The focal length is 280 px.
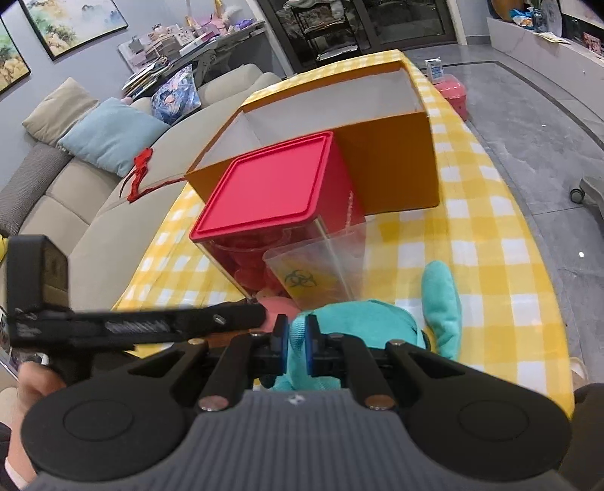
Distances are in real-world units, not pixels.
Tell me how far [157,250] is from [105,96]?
158.8 cm

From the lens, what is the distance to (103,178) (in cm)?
103.8

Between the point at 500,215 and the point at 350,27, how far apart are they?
2469 mm

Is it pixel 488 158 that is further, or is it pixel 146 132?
pixel 146 132

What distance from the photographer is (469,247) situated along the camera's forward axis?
243 millimetres

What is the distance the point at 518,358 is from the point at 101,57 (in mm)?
2275

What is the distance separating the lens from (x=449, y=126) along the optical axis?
1.229ft

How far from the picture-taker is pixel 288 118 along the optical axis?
0.464 meters

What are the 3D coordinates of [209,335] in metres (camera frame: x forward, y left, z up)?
(0.161, 0.054, -0.049)

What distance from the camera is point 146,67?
4.431 feet

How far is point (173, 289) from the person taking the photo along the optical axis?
0.394 meters

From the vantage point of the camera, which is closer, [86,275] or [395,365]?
[395,365]

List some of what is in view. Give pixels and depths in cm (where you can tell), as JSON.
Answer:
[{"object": "beige sofa", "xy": [76, 196], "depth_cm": 93.6}, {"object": "clear plastic bag", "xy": [317, 268]}, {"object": "red-lidded container", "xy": [272, 189], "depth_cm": 22.7}, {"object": "open orange box", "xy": [389, 170], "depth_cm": 27.0}, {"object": "teal plush toy", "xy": [362, 321]}, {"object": "yellow checked cloth", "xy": [472, 264], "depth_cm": 23.1}]

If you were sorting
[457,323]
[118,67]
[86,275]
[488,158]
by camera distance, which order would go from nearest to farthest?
[457,323]
[488,158]
[86,275]
[118,67]

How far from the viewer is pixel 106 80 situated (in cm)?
126.3

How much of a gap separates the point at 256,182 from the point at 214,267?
17.5cm

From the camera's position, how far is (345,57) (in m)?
2.035

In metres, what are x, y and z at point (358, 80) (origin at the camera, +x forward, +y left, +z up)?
(0.380, -0.096, 0.275)
